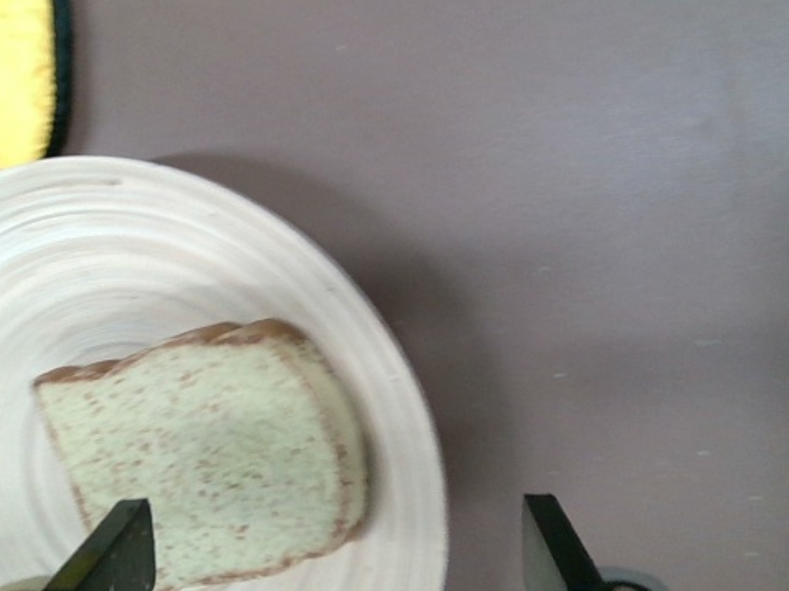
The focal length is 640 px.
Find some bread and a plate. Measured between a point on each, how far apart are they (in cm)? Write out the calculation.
Bread: at (223, 423), depth ≈ 26.7 cm
Plate: at (81, 258), depth ≈ 28.7 cm
Offset in the image plane ≈ 9.8 cm
Depth offset = 28.7 − 26.7 = 2.0 cm
Straight-line distance = √(offset in the image plane² + depth offset²) = √(9.8² + 2.0²) = 10.0 cm
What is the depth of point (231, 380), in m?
0.262
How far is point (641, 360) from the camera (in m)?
0.266
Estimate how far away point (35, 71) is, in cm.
29.6
